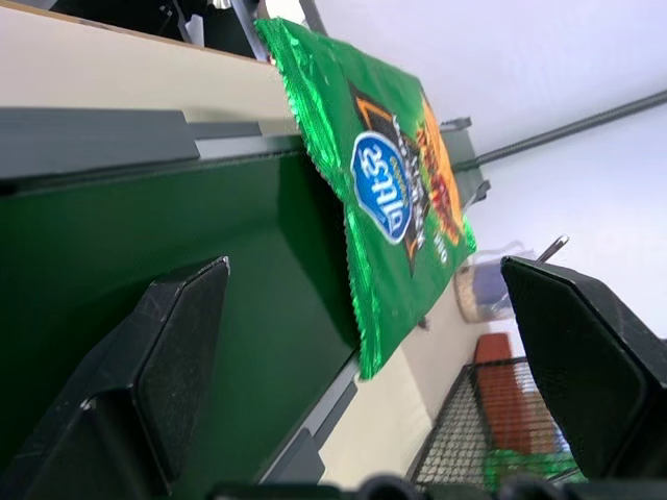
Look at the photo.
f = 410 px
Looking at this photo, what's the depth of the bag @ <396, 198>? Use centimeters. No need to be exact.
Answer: Relative to the camera, the bag @ <396, 198> sits at a depth of 17 centimeters.
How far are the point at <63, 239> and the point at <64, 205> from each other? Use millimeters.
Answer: The distance separating the point at <63, 239> and the point at <64, 205> is roughly 7 millimeters.
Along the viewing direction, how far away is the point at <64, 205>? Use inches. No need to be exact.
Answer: The z-distance from the camera to the point at <64, 205> is 3 inches.
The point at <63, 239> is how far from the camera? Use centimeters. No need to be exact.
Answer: The z-distance from the camera to the point at <63, 239> is 8 centimeters.
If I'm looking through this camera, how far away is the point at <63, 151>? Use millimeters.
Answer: The distance between the lens and the point at <63, 151> is 84 millimeters.
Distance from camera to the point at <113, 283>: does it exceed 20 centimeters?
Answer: No.
